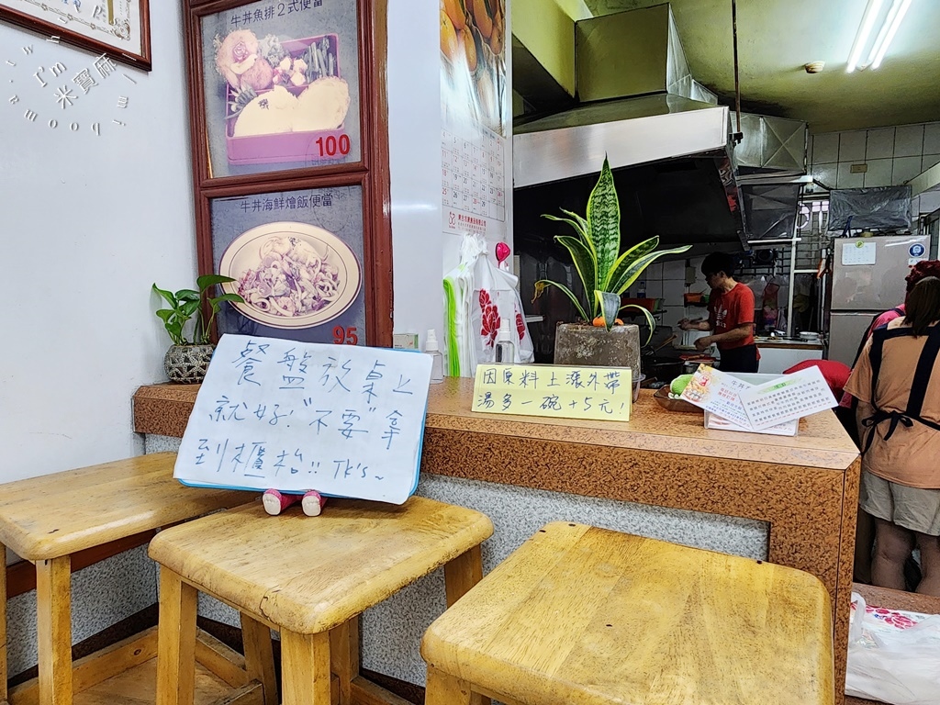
What depth would a depth sensor at the camera report for the concrete planter at (598, 346) in m?
=> From where the picture was taken, the concrete planter at (598, 346) is about 1.43 m away.
Is point (609, 222) less than 0.7 m away from where the picture was taken? Yes or no?
=> No
Taking depth into account, what's the distance between point (229, 205) and the concrete planter at (598, 346) in m?
=> The actual distance between point (229, 205) and the concrete planter at (598, 346) is close to 1.10 m.
For this image, determine the depth of point (148, 363). Measure in m.
=> The distance between the lens and point (148, 363) is 1.80 m.
Guess how far point (18, 386) is from the lens. Measure in m.
=> The camera is separated from point (18, 386) by 1.53 m.
Give the depth of point (229, 205) relative to the camera. Measure in m.
=> The z-distance from the camera to point (229, 205) is 1.86 m.
